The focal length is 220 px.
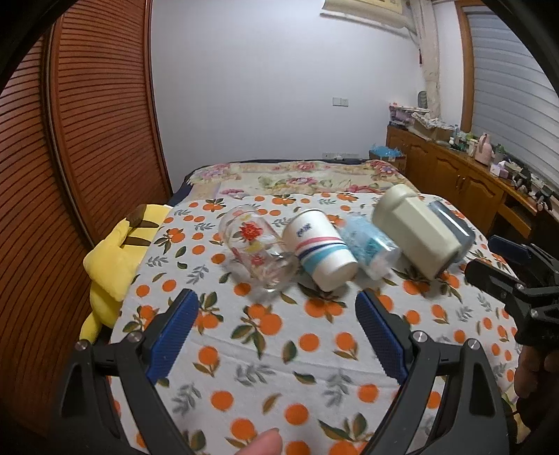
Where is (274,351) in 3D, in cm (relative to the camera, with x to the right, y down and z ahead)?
(-0.3, 11.6, 18.8)

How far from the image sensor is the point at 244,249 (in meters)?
0.244

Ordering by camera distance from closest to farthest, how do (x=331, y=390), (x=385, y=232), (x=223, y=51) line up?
(x=331, y=390) < (x=385, y=232) < (x=223, y=51)

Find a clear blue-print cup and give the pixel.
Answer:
(370, 250)

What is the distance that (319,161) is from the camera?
1423 mm

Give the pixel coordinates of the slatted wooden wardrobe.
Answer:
[70,175]

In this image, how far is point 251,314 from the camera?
22.3cm

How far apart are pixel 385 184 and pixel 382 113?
1385 mm

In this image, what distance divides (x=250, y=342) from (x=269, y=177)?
111.2 centimetres

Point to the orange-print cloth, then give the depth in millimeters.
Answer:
(266,350), 189 millimeters

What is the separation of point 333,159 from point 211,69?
5.246 ft

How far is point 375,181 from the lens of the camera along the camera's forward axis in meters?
1.196

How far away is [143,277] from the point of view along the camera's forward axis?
10.19 inches

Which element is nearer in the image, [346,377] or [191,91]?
[346,377]

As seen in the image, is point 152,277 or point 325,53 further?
point 325,53

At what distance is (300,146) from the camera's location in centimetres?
211.4

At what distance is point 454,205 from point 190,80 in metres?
2.550

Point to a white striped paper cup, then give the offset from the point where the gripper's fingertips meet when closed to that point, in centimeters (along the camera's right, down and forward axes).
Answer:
[320,250], offset (4.6, -1.5, 10.0)

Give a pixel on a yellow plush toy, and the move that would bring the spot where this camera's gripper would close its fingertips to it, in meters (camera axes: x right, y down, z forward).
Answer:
[119,252], offset (-0.370, 0.012, 0.269)

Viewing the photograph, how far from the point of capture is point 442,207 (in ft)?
0.960

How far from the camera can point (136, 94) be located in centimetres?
72.3

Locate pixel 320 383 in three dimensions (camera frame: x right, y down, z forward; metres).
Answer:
(0.039, 0.138, 0.159)

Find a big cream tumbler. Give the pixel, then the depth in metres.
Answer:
(416,233), 0.242 metres
